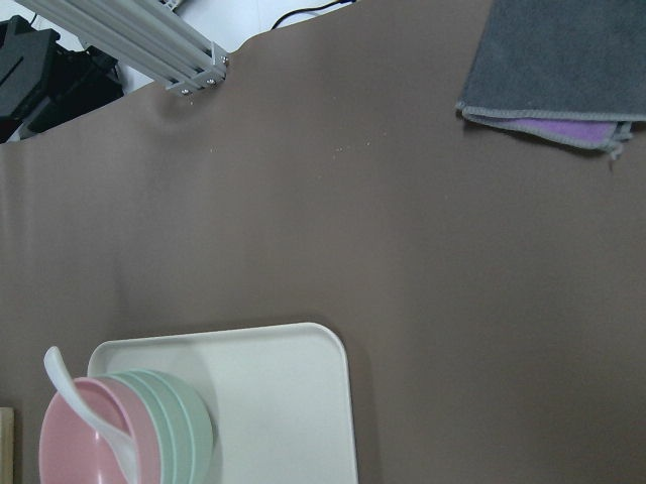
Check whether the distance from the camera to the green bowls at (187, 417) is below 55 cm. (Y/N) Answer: Y
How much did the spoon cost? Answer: Can't tell from the photo.
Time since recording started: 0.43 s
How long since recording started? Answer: 0.43 s
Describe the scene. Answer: A brown surface holds a pale tray with pink and green bowls nested together at the lower left, and a white spoon rests in them. A folded grey cloth with a bit of purple showing lies at the upper right. At the upper left, a metal beam and a black object are visible near the edge of the surface.
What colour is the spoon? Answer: The spoon is white.
